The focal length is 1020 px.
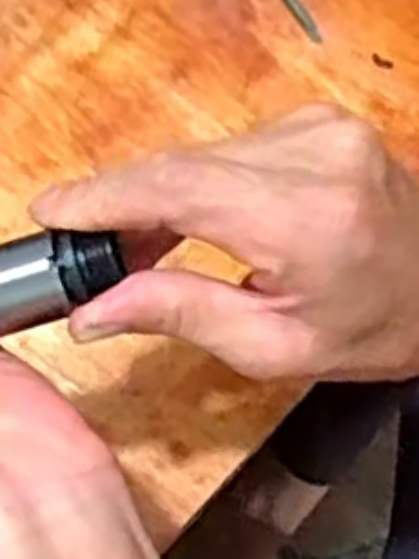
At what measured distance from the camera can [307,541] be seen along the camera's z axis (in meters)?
1.045

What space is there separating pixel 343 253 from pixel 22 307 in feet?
0.302

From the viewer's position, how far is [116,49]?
0.481 meters

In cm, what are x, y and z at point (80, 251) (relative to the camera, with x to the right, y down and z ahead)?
(-3.7, -0.8, 28.9)

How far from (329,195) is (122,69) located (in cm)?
23.6

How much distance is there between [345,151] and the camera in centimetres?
27.6

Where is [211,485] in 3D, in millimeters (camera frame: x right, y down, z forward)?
(1, 84, 416)

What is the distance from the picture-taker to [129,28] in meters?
0.486

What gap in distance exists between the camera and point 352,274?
271mm

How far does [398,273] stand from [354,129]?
1.59 inches

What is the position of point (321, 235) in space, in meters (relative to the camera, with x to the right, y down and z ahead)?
(0.028, -0.011, 0.265)

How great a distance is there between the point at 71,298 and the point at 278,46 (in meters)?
0.245

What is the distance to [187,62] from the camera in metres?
0.482

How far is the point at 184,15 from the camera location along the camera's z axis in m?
0.495

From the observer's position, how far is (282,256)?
26.8cm

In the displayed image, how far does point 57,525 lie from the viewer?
0.264 m

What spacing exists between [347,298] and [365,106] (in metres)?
0.224
